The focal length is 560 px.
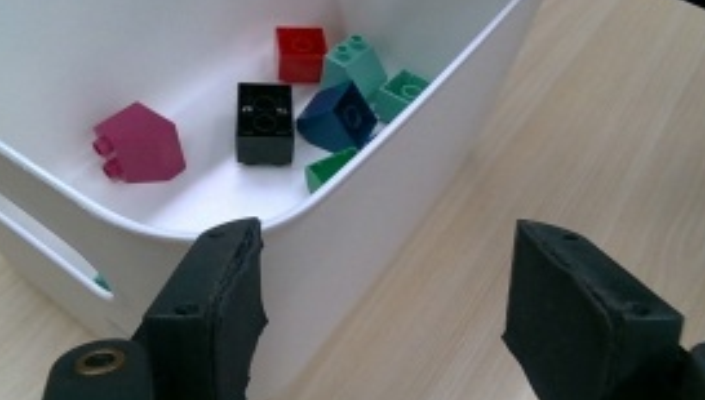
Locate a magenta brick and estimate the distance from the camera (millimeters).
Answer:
(140, 145), 289 millimeters

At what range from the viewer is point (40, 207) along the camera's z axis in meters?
0.143

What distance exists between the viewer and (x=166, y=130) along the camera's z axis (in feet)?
0.954

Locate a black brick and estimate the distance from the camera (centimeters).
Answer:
(264,122), 32.0 centimeters

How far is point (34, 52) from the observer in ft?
0.832

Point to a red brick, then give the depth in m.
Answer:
(300, 52), 0.361 m

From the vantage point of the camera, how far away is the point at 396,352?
267 millimetres

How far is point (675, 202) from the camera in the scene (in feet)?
1.166

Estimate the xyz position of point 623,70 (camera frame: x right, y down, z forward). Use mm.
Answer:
(206, -98, 437)

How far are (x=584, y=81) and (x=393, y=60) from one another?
0.152 meters

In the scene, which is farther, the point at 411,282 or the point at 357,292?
the point at 411,282

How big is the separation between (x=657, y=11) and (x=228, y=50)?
1.225 ft

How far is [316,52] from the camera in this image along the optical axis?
0.369m

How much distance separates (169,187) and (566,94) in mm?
283

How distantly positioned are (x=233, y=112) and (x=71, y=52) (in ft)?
0.333

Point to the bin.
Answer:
(401, 171)

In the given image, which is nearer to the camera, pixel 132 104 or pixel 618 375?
pixel 618 375

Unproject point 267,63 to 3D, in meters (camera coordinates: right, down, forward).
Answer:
(-0.057, -0.091, 0.381)

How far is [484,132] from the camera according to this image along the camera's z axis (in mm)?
374

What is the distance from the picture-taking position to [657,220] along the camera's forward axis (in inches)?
13.50

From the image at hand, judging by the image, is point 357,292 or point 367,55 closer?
point 357,292
